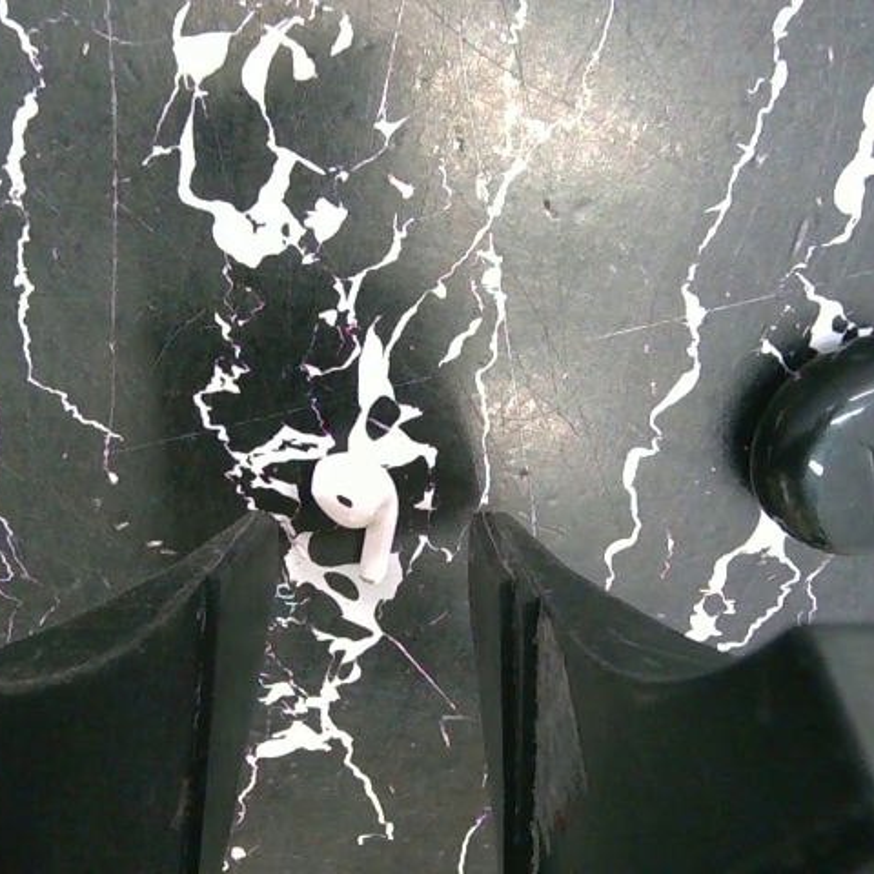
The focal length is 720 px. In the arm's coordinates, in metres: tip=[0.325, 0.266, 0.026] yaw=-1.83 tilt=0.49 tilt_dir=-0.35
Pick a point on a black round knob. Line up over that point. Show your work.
Black round knob: pixel (873, 441)
Going straight down, the gripper lands at: (370, 501)
Gap right in the picture ≈ 0.100 m
Gap up in the picture ≈ 0.019 m
Picture right, in the arm's axes = (cos(yaw), sin(yaw)) = (cos(-1.83), sin(-1.83)) = (-0.256, -0.967)
Picture up, in the arm's axes = (-sin(yaw), cos(yaw)) = (0.967, -0.256)
Move = gap right · picture right + gap up · picture up = 0.100 · (-0.256, -0.967) + 0.019 · (0.967, -0.256) = (-0.007, -0.102) m
Target = tip + move = (0.325, 0.266) + (-0.007, -0.102) = (0.318, 0.164) m
Distance to move = √((-0.007)² + (-0.102)²) = 0.102 m
Lined up already (within 0.02 m)? 0.102 ≥ 0.02, so no
